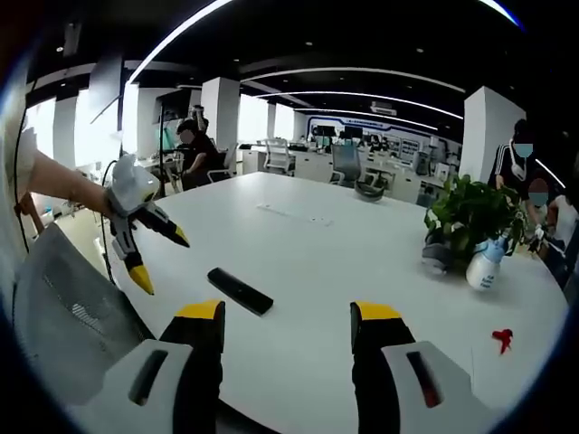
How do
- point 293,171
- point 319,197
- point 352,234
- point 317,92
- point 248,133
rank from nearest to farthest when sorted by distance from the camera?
point 352,234 → point 319,197 → point 293,171 → point 317,92 → point 248,133

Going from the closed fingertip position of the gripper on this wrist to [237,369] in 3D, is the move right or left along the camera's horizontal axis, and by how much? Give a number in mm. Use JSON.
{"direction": "left", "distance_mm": 81}

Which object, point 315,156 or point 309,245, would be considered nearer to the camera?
point 309,245

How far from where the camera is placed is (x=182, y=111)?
1.563 meters

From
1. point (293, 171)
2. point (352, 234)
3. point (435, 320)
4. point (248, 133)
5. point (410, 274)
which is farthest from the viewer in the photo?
point (248, 133)

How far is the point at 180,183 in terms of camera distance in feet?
7.052

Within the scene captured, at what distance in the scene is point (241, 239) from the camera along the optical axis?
522 mm

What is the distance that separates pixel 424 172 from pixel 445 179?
438 mm

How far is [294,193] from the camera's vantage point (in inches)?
37.53

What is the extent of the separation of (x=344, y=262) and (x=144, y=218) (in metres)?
0.442

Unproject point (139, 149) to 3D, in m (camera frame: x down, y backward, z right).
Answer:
(-1.427, -2.960, -3.128)

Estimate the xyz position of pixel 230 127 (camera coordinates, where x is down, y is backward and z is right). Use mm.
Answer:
(-2169, -4146, -1393)

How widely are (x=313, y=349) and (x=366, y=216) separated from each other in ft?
1.975

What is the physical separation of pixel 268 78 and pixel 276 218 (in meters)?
4.787

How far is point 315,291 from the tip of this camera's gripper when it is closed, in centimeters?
25.2

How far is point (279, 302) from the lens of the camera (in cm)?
32.6

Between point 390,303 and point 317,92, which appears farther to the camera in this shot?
point 317,92

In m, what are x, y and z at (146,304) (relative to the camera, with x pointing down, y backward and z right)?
(0.169, -0.265, -0.274)

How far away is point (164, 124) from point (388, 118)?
5769mm

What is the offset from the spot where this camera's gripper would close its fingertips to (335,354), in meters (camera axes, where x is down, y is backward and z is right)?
(0.152, -0.098, 0.060)

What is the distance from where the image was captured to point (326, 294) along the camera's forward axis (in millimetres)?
350

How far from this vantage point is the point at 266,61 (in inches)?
113.56

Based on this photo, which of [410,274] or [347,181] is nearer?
[410,274]

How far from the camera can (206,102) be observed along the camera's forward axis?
145.09 inches

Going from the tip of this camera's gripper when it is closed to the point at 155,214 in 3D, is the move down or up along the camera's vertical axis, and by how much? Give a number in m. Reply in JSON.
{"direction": "up", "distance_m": 0.059}

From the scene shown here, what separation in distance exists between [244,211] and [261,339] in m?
0.520

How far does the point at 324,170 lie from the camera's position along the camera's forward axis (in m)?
2.771
